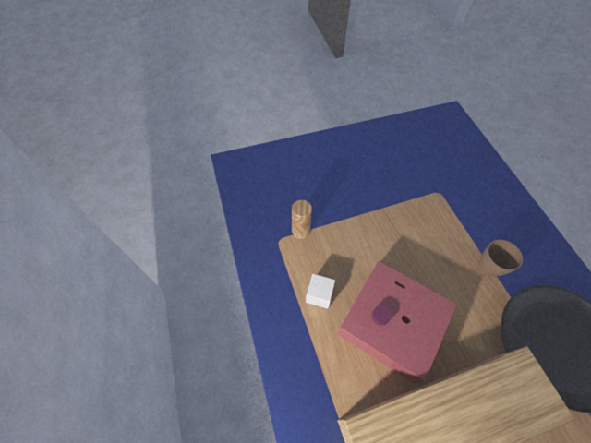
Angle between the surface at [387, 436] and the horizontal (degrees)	0 deg
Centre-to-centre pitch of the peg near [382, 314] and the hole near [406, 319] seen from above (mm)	36 millimeters
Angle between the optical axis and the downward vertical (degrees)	30 deg
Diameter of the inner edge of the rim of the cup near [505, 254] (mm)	50 millimeters
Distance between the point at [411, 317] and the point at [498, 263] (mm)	208 millimeters
